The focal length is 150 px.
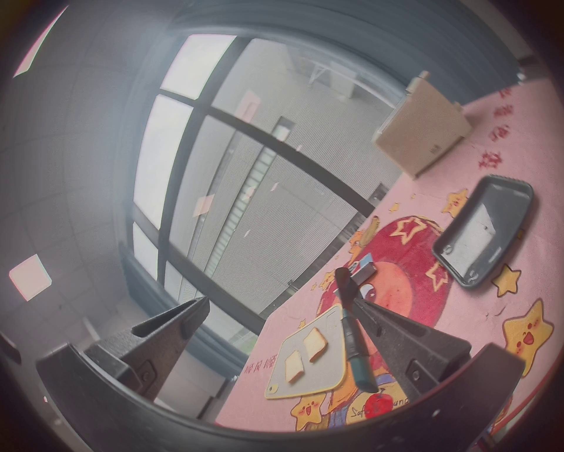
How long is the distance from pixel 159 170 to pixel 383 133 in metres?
1.68

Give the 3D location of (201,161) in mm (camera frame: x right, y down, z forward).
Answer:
(-604, -489, 1021)

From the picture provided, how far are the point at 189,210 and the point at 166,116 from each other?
2.889 feet

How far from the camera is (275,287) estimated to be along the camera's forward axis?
1.22 m

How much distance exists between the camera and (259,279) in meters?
1.24

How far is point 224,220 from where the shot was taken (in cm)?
113.7

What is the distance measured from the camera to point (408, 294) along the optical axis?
0.609 feet

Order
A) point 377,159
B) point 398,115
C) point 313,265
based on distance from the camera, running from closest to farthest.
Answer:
1. point 398,115
2. point 377,159
3. point 313,265

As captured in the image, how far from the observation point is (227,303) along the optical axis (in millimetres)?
1361

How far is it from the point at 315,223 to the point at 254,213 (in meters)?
0.42

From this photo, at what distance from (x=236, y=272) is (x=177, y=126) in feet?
4.44

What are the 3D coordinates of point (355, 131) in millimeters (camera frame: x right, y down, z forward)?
(396, -510, 690)

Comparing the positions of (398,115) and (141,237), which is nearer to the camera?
(398,115)

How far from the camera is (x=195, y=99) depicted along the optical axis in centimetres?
75.7

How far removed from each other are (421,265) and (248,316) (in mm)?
1542

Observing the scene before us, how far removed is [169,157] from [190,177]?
0.31m

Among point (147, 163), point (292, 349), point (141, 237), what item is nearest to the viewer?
point (292, 349)

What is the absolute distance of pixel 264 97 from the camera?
74.5 cm

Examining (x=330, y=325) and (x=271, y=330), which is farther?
(x=271, y=330)

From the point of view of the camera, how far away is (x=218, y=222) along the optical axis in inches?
45.64

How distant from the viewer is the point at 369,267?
0.992 ft

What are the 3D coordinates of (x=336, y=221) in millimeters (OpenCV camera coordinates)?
(337, -32, 912)

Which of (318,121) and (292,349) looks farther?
(318,121)
